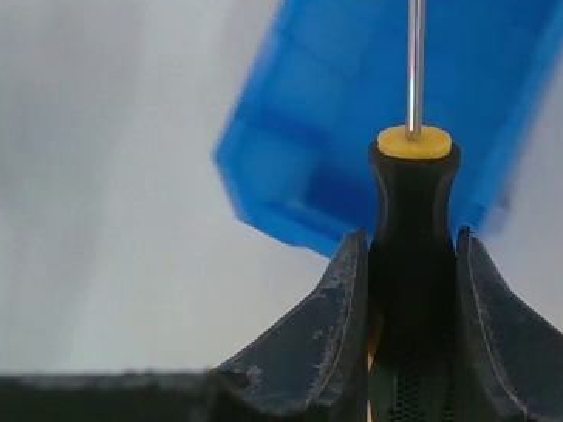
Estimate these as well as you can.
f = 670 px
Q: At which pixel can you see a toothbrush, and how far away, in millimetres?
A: Not in this picture
Q: What's the depth of point (147, 316) in this frame? I need it in millimetres.
A: Approximately 527 mm
Q: Say the depth of point (229, 243). I need it in millimetres.
A: Approximately 503 mm
Q: Depth of the screwdriver at (413, 217) from the viewer? I need it in millimetres.
A: Approximately 124 mm
